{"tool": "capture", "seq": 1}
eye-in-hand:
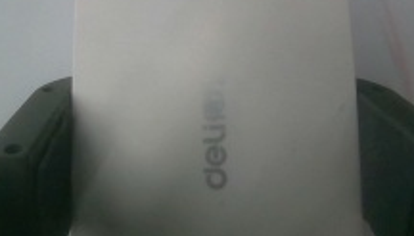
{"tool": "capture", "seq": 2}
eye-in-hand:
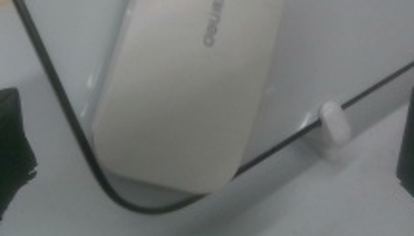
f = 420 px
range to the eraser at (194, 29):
16 centimeters.
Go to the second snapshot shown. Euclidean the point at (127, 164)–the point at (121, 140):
1 centimeter.
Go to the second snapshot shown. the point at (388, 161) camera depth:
24 centimeters.
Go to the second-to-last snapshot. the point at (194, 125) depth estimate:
9 centimeters.
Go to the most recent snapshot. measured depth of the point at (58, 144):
24 centimeters.
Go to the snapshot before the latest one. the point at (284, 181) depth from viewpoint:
9 centimeters.
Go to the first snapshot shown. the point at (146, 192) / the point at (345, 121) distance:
4 centimeters.
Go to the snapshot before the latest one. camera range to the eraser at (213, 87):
9 centimeters.
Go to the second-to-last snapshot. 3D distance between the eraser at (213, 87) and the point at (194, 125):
1 centimeter.
